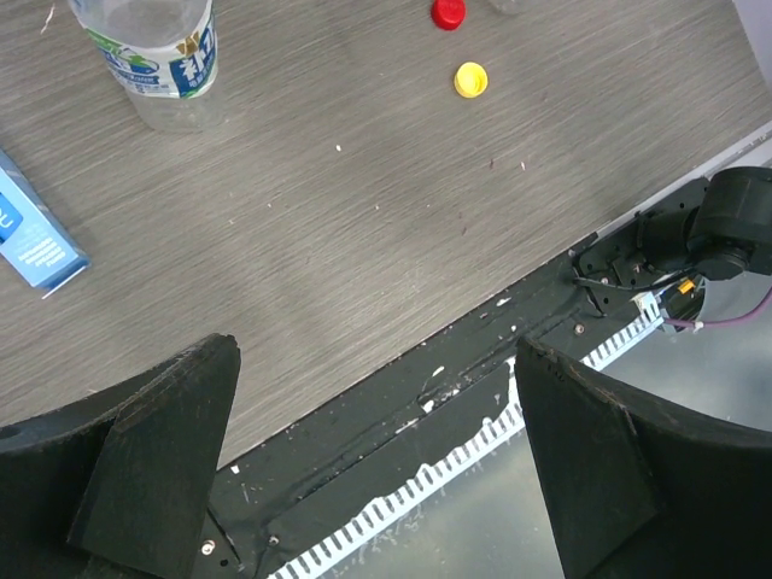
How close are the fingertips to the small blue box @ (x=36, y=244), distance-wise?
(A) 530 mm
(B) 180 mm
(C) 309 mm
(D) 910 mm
C
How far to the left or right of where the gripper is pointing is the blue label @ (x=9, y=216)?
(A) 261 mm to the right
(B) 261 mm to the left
B
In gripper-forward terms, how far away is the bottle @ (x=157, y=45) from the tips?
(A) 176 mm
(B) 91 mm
A
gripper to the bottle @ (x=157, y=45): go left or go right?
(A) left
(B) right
A
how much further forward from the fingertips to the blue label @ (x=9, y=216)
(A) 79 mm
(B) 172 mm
B
